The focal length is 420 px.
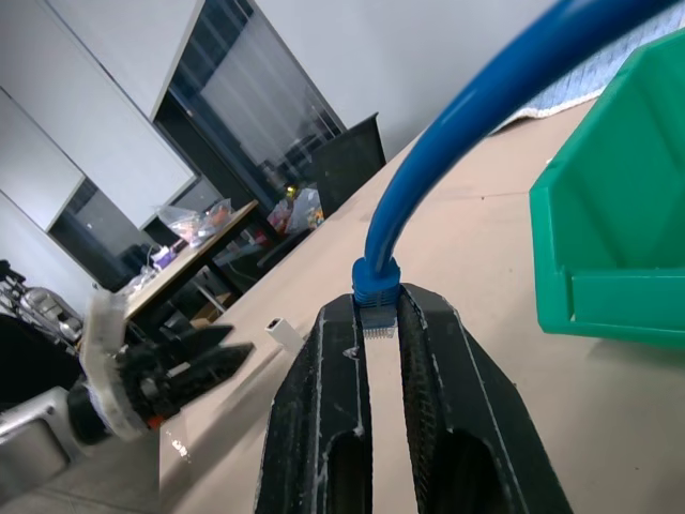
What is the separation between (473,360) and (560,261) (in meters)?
0.112

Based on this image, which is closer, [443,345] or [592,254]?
[443,345]

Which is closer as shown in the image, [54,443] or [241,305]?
[54,443]

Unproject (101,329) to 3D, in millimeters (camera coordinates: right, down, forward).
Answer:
(-174, 53, 310)

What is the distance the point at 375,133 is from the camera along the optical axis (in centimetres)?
93.1

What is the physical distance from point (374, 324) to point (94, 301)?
286 millimetres

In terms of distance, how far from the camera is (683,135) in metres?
0.216

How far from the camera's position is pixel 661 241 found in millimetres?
196

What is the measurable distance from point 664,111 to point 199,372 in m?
0.333

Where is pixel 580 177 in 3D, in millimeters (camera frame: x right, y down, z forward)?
(101, -33, 174)

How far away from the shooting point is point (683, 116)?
0.702ft

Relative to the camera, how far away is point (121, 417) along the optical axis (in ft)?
0.982

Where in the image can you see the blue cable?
(376,304)

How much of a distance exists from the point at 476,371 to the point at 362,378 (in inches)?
0.71

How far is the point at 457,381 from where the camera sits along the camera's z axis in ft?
0.208

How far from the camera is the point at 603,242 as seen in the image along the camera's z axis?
0.174 meters

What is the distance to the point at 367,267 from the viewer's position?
87 millimetres

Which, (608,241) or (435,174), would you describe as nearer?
(435,174)
